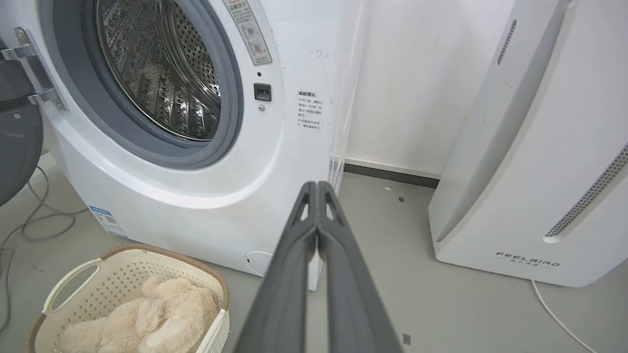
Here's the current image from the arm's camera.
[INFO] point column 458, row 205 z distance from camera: 0.591 meters.
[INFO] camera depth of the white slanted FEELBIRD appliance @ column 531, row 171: 0.436 meters.
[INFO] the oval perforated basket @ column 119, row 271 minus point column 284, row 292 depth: 0.453 meters.
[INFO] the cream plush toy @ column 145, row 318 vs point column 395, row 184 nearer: The cream plush toy @ column 145, row 318.
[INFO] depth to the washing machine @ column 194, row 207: 0.488 meters.
